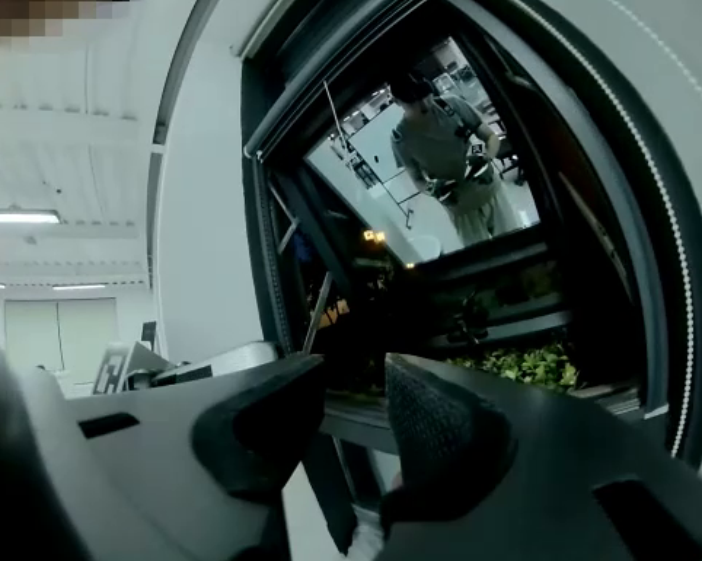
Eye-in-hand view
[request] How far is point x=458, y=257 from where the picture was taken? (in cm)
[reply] 93.5 cm
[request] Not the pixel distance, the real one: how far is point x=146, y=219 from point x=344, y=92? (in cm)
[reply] 288.5 cm
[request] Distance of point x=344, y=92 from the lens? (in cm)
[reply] 43.7 cm
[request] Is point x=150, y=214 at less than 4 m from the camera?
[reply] yes
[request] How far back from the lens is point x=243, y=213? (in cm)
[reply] 60.6 cm
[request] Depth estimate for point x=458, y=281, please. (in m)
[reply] 0.927 m
